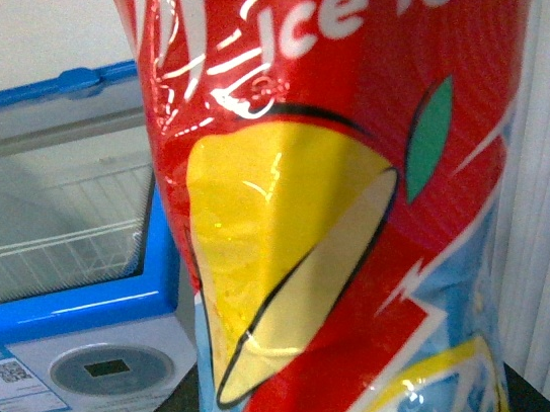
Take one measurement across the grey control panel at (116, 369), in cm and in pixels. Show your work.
Physical size ≈ 10.8 cm
Edge pixels: (51, 369), (172, 369)
Size in the image = 172 − 51 = 121 px
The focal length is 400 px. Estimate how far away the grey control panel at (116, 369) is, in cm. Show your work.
Depth = focal length × physical size ÷ size in the image = 400 × 10.8 ÷ 121 = 35.7 cm
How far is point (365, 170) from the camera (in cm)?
6.0
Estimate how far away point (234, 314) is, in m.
0.062
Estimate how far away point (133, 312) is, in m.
0.337
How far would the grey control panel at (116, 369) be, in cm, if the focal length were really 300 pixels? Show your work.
Depth = focal length × physical size ÷ size in the image = 300 × 10.8 ÷ 121 = 26.8 cm
